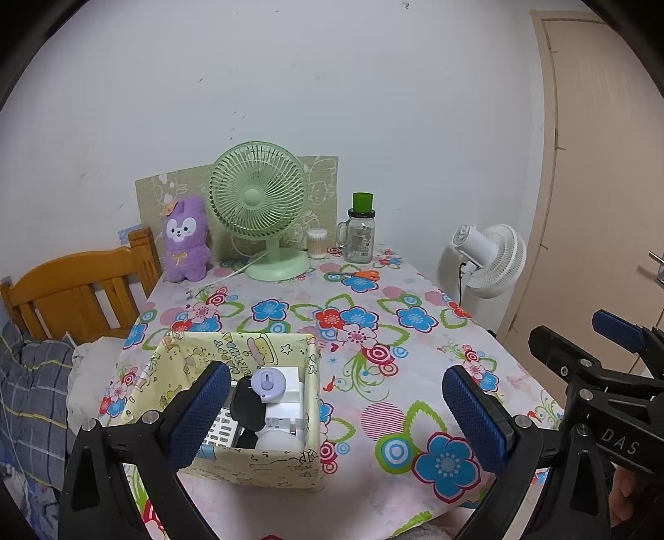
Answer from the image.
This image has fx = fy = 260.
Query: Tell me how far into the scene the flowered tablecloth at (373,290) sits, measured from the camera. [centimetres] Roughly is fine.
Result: 57 cm
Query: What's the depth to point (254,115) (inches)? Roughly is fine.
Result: 21 in
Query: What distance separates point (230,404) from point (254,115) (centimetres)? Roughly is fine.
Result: 67 cm
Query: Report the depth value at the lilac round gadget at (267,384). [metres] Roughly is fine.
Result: 0.26 m
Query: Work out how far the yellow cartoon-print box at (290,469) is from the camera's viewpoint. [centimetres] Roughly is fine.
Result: 17 cm
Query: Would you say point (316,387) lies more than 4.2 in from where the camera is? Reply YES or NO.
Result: YES
